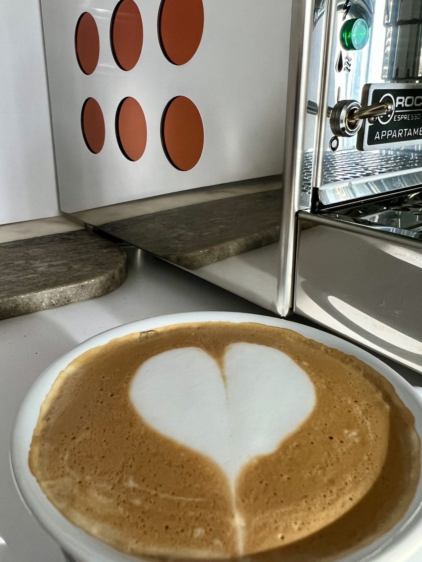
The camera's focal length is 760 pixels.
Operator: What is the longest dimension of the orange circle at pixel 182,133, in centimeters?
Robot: 4.6 cm
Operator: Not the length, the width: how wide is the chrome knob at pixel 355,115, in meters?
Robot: 0.016 m
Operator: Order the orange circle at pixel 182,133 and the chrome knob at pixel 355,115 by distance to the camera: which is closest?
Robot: The chrome knob
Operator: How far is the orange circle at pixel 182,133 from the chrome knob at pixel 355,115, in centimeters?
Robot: 12.3 cm
